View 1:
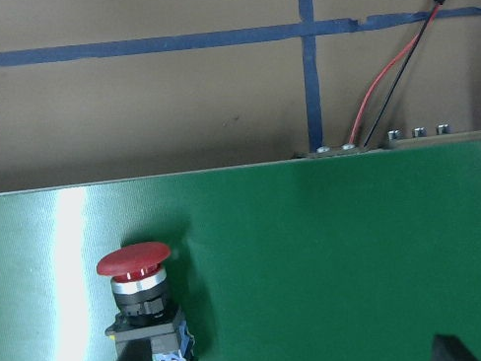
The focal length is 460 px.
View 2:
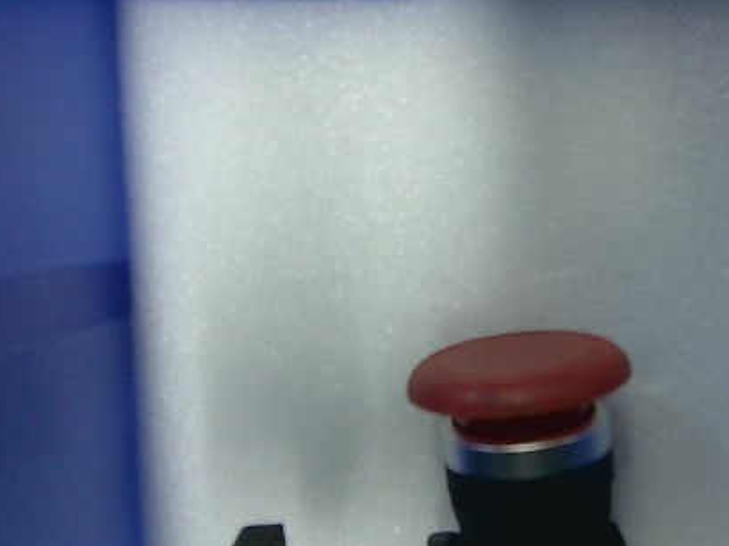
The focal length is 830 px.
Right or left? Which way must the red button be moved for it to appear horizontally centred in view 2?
left
